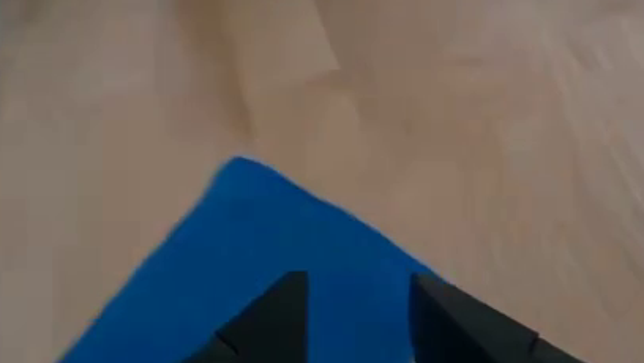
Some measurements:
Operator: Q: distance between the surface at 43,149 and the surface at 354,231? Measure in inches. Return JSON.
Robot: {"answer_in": 6.3}
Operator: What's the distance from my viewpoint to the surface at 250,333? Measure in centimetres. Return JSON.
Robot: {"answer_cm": 7.3}
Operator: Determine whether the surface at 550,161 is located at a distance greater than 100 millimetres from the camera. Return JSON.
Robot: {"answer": true}
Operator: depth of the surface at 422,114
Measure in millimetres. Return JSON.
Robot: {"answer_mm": 201}
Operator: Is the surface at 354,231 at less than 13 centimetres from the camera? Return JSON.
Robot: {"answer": false}
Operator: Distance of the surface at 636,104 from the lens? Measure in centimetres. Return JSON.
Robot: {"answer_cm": 18.2}
